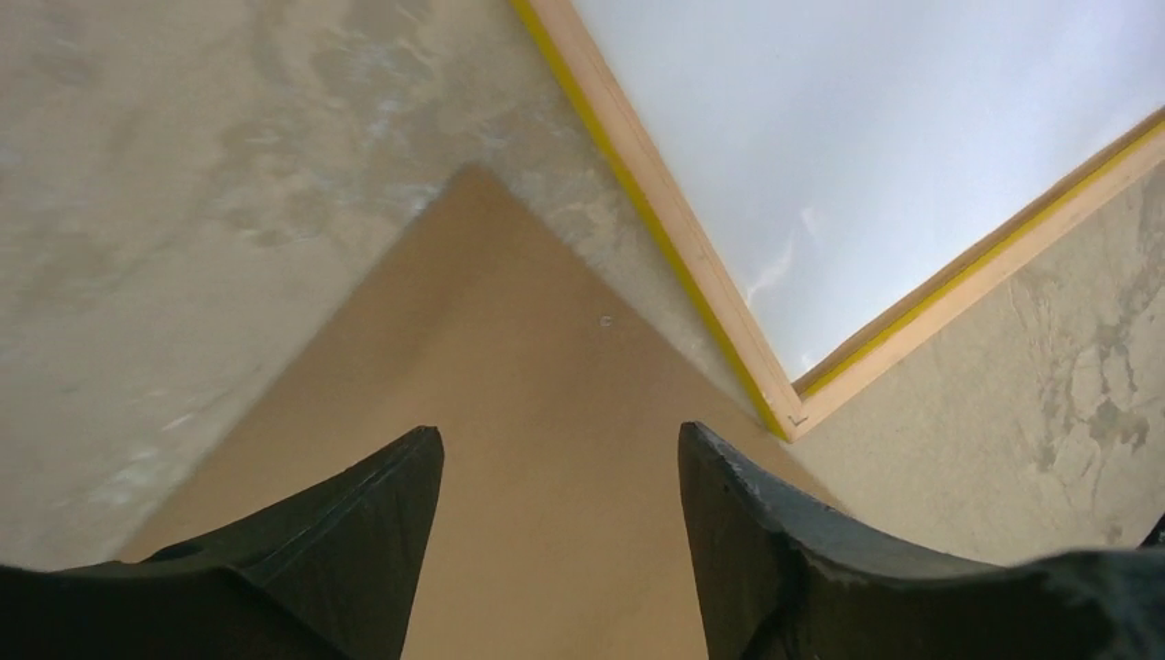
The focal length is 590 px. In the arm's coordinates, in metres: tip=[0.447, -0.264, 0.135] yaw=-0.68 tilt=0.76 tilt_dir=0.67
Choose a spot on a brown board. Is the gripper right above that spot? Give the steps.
Brown board: at (482, 343)
Spot straight below the gripper: (519, 366)
Gap right in the picture ≈ -0.015 m
Gap up in the picture ≈ 0.011 m
Picture right, in the arm's axes = (cos(yaw), sin(yaw)) = (cos(-0.68), sin(-0.68)) = (0.778, -0.629)
Picture up, in the arm's axes = (-sin(yaw), cos(yaw)) = (0.629, 0.778)
Move = gap right × picture right + gap up × picture up = -0.015 × (0.778, -0.629) + 0.011 × (0.629, 0.778) = (-0.005, 0.018) m
Target = tip + move = (0.447, -0.264) + (-0.005, 0.018) = (0.442, -0.246) m
Length of the move = √((-0.005)² + 0.018²) = 0.019 m
Lined up (within 0.02 m)? 0.019 < 0.02, so yes
